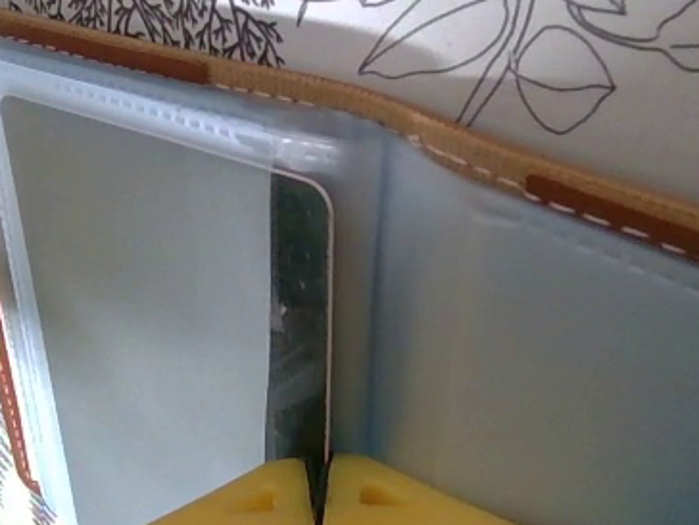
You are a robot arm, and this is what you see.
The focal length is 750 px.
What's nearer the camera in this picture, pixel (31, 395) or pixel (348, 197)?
From the camera's viewpoint, the closer of pixel (31, 395) and pixel (348, 197) is pixel (348, 197).

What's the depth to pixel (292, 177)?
The estimated depth of pixel (292, 177) from the camera is 3.1 inches.

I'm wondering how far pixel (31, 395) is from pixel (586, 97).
Taking depth into account, pixel (586, 97) and pixel (31, 395) are 4.4 inches apart.

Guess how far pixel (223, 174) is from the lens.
Pixel (223, 174) appears at a camera distance of 3.4 inches.

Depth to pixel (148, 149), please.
Pixel (148, 149) lies at roughly 3.6 inches from the camera.

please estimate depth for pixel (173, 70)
Pixel (173, 70) appears at a camera distance of 3.6 inches.

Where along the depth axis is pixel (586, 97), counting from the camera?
From the lens, pixel (586, 97) is about 2.7 inches away.

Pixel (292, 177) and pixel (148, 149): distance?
In the real scene, pixel (292, 177) and pixel (148, 149) are separated by 0.9 inches, point to point.

